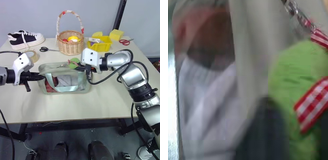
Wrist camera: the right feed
**Question:** Estimate the distance from the camera to the green plush keychain at (321, 106).
**Answer:** 7.7cm.

**Question:** Estimate the distance from the camera to the spot at pixel (306, 122).
**Answer:** 7.4cm.

**Question:** Estimate the distance from the camera to the spot at pixel (247, 31).
**Answer:** 11.9cm.

**Question:** Estimate the distance from the camera to the spot at pixel (294, 9).
**Answer:** 12.4cm.

